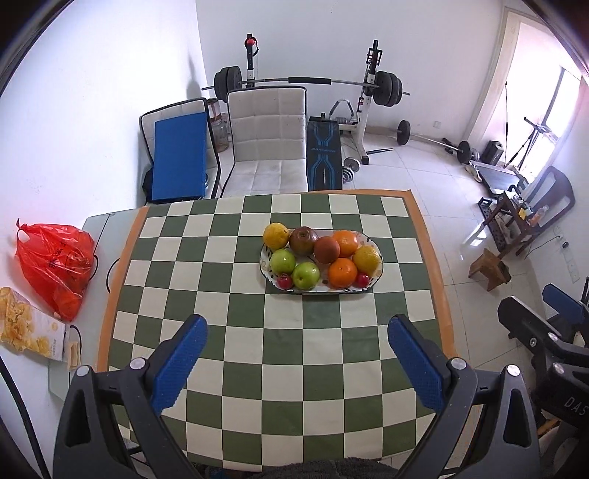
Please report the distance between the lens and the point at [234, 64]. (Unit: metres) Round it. about 1.48 m
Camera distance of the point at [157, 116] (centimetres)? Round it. about 86 cm
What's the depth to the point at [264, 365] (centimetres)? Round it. about 40 cm
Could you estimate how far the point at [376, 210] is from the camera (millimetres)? about 601 mm
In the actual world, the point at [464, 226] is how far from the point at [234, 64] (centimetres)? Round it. about 248 cm
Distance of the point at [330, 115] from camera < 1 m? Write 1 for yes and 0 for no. 0
